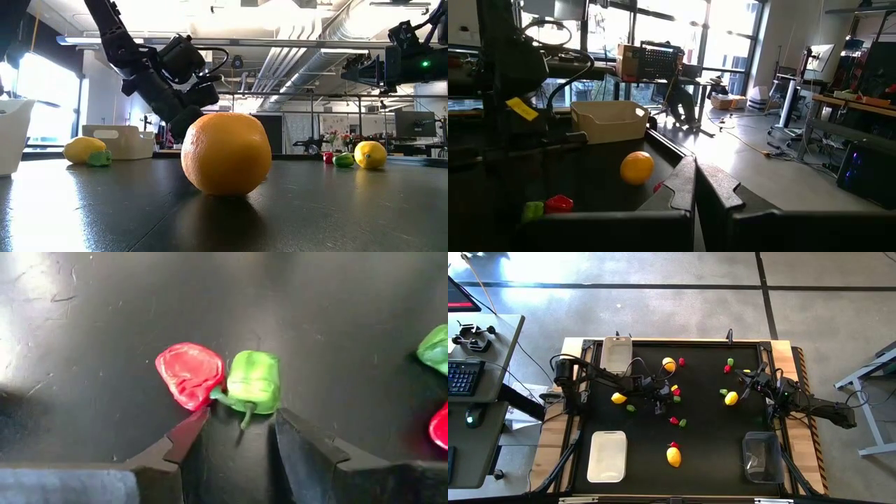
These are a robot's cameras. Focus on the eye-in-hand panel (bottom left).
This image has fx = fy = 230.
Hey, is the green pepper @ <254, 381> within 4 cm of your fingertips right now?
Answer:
yes
